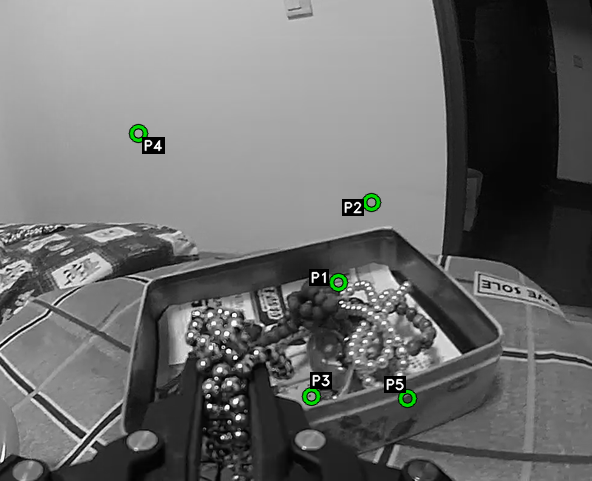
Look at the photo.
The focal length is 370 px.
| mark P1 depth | 0.30 m |
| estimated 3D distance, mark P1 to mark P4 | 1.42 m |
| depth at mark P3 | 0.21 m |
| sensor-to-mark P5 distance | 0.16 m |
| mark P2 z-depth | 1.30 m |
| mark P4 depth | 1.44 m |
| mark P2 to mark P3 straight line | 1.14 m |
